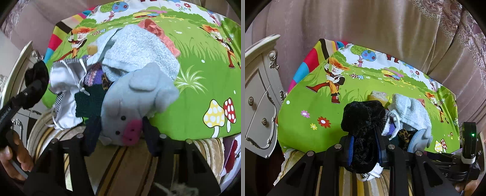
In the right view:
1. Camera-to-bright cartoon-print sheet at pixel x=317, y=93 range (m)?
~0.254 m
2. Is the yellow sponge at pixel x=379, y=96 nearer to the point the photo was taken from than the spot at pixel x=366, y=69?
yes
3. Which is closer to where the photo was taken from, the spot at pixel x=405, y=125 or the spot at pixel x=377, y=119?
the spot at pixel x=377, y=119
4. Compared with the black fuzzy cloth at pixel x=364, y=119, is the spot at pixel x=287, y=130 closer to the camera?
no
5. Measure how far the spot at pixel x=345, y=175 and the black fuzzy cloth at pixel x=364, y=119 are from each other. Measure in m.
~0.118 m
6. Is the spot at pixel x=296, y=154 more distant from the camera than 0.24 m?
no
